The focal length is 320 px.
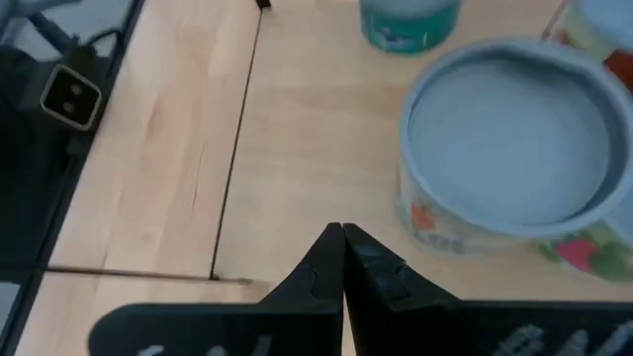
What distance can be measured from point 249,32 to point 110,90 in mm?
147

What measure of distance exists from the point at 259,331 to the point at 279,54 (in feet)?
0.742

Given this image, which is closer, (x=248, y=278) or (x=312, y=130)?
(x=248, y=278)

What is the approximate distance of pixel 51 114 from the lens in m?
0.257

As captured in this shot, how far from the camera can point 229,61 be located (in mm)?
287

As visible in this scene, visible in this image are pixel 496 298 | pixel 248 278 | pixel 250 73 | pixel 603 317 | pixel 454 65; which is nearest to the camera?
pixel 603 317

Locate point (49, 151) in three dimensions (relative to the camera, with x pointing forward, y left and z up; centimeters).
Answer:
(28.9, 24.3, 2.6)

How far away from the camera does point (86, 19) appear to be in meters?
0.348

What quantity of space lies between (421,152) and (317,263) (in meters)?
0.052

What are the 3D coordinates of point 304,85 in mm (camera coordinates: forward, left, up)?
(219, 8, 65)

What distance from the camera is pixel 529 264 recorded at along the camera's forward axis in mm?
155

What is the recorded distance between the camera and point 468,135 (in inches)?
3.96

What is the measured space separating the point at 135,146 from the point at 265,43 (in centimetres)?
14.7

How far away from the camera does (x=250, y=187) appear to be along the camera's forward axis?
0.665ft

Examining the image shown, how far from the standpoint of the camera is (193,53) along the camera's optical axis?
0.299 meters

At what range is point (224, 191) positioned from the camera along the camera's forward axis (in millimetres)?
247

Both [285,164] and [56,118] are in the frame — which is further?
[56,118]

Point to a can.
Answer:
[509, 133]
